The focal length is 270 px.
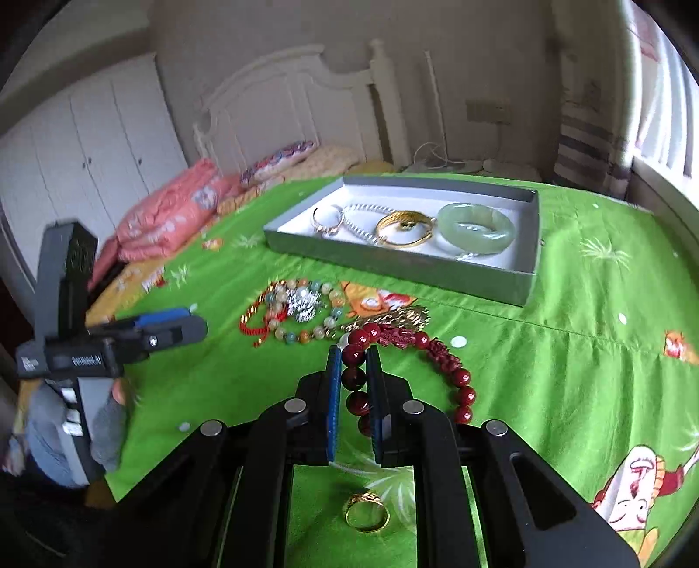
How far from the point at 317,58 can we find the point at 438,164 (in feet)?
2.380

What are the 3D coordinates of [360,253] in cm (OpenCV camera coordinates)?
(0.8, -3.1, 23.7)

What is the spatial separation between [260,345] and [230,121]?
1686mm

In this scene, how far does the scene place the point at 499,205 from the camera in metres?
0.283

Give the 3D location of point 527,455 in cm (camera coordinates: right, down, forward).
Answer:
(4.9, 4.6, 5.2)

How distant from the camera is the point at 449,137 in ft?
2.972

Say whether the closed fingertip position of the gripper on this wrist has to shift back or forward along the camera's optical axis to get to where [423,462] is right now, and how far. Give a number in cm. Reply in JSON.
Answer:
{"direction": "back", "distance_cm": 7.3}

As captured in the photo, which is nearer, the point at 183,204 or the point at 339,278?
the point at 339,278

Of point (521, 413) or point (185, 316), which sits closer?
point (521, 413)

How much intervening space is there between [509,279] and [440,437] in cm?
14.0

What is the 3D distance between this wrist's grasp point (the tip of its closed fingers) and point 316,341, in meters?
0.074

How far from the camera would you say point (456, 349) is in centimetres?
16.4

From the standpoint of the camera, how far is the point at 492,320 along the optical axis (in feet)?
0.564

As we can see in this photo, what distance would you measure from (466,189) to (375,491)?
12.87 inches

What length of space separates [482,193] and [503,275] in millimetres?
177

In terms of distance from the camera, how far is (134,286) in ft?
2.768

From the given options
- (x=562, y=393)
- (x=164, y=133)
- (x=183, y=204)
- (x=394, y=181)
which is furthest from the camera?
(x=164, y=133)

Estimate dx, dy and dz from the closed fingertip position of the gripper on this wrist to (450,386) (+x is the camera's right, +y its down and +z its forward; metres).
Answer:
(0.057, 0.021, 0.016)

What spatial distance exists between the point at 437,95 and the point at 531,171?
0.433 meters

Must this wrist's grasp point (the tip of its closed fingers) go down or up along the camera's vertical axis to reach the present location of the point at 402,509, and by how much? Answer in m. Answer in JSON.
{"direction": "down", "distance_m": 0.071}

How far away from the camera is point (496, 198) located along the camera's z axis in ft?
0.926

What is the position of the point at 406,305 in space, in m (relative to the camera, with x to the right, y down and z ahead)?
(0.042, 0.013, 0.205)

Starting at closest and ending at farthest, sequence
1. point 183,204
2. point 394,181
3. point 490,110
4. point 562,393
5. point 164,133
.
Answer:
point 562,393 → point 394,181 → point 490,110 → point 183,204 → point 164,133

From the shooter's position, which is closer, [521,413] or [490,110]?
[521,413]

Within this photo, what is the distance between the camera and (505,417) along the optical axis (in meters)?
0.119

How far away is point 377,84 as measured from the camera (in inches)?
33.12

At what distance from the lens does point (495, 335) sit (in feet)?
0.532
